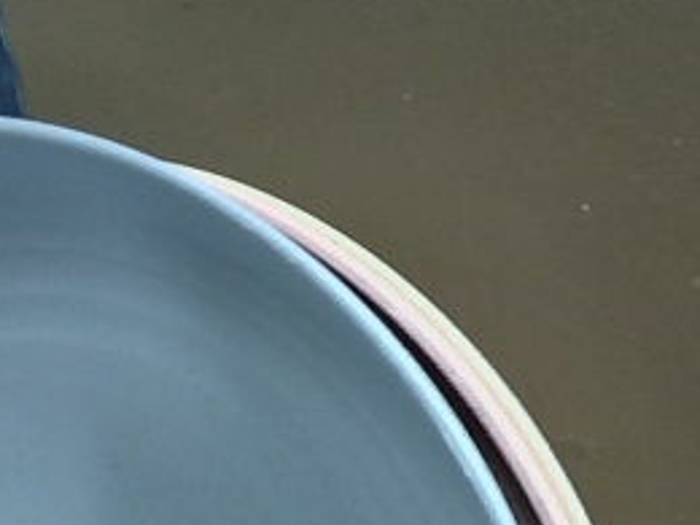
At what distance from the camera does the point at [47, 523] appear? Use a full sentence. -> The point at [47, 523] appears at a camera distance of 0.25 meters.
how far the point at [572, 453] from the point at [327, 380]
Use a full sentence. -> Going straight from the point at [572, 453] to the point at [327, 380] covers 0.05 meters.
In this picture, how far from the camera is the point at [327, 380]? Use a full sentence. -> The picture puts the point at [327, 380] at a depth of 0.22 meters.
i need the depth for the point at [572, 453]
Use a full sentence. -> From the lens, the point at [572, 453] is about 0.22 meters away.
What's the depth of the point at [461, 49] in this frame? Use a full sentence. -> The z-distance from the camera to the point at [461, 49] is 0.24 meters.
